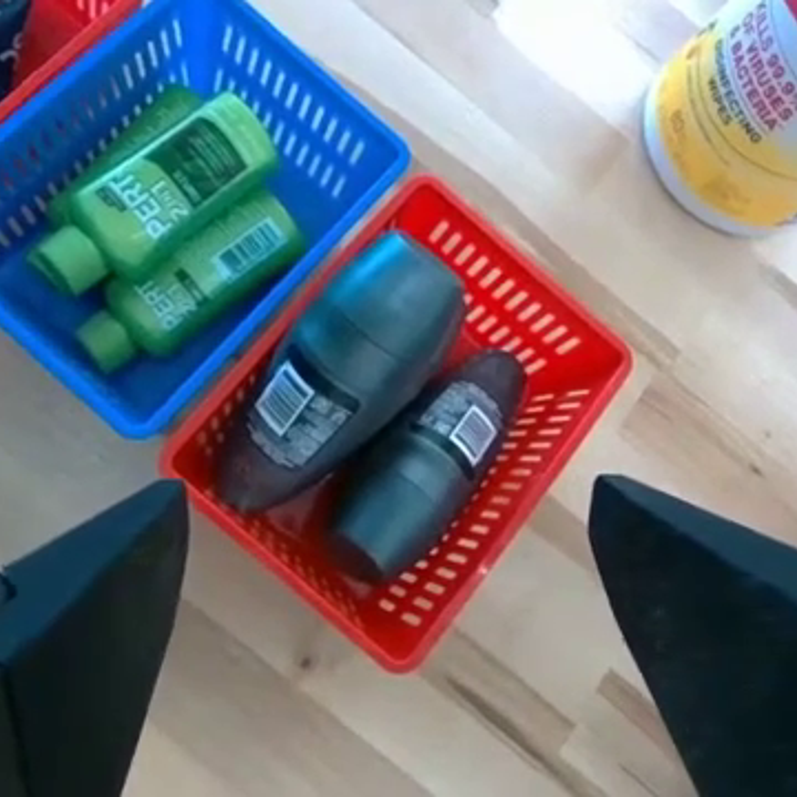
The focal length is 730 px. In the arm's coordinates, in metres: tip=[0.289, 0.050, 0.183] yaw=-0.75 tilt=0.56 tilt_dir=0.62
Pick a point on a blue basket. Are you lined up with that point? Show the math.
Blue basket: at (204, 45)
Going straight down, the gripper lands at: (303, 528)
Error right in the image ≈ -0.046 m
Error up in the image ≈ 0.196 m
Image right, in the arm's axes = (cos(yaw), sin(yaw)) = (cos(-0.75), sin(-0.75)) = (0.732, -0.682)
Image up, in the arm's axes = (-sin(yaw), cos(yaw)) = (0.682, 0.732)
Move = error right × image right + error up × image up = -0.046 × (0.732, -0.682) + 0.196 × (0.682, 0.732) = (0.100, 0.175) m
New position = tip + move = (0.289, 0.050) + (0.100, 0.175) = (0.389, 0.225) m
Length of the move = √(0.100² + 0.175²) = 0.202 m
Lined up (within 0.02 m)? 0.202 ≥ 0.02, so no
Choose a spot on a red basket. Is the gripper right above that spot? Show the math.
Red basket: at (525, 317)
Going straight down, the gripper lands at: (303, 528)
Error right in the image ≈ 0.088 m
Error up in the image ≈ 0.086 m
Image right, in the arm's axes = (cos(yaw), sin(yaw)) = (cos(-0.75), sin(-0.75)) = (0.732, -0.682)
Image up, in the arm's axes = (-sin(yaw), cos(yaw)) = (0.682, 0.732)
Move = error right × image right + error up × image up = 0.088 × (0.732, -0.682) + 0.086 × (0.682, 0.732) = (0.123, 0.003) m
New position = tip + move = (0.289, 0.050) + (0.123, 0.003) = (0.412, 0.053) m
Length of the move = √(0.123² + 0.003²) = 0.123 m
Lined up (within 0.02 m)? 0.123 ≥ 0.02, so no
